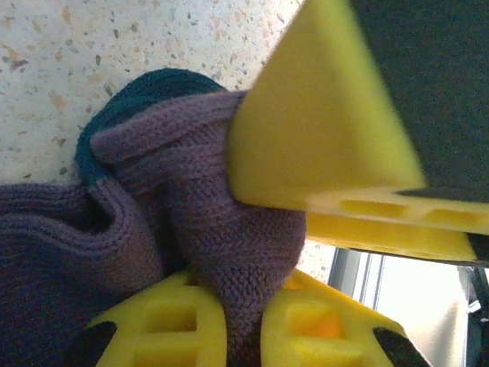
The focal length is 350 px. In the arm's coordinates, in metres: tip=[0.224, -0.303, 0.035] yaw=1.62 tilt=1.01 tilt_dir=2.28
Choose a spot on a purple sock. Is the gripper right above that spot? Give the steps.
Purple sock: at (212, 214)
Going straight down, the gripper lands at: (177, 271)
Offset right in the picture ≈ -0.024 m, after correcting for the viewing angle (in raw pixels, the point is right of the landing spot)
Offset up in the picture ≈ 0.022 m
Picture right, in the arm's axes = (cos(yaw), sin(yaw)) = (cos(1.62), sin(1.62)) = (-0.049, 0.999)
Picture up, in the arm's axes = (-sin(yaw), cos(yaw)) = (-0.999, -0.049)
Move = offset right · picture right + offset up · picture up = -0.024 · (-0.049, 0.999) + 0.022 · (-0.999, -0.049) = (-0.021, -0.025) m
Goal = tip + move = (0.224, -0.303) + (-0.021, -0.025) = (0.203, -0.328) m
Length of the move = √((-0.021)² + (-0.025)²) = 0.033 m
Lined up (within 0.02 m)? 0.033 ≥ 0.02, so no
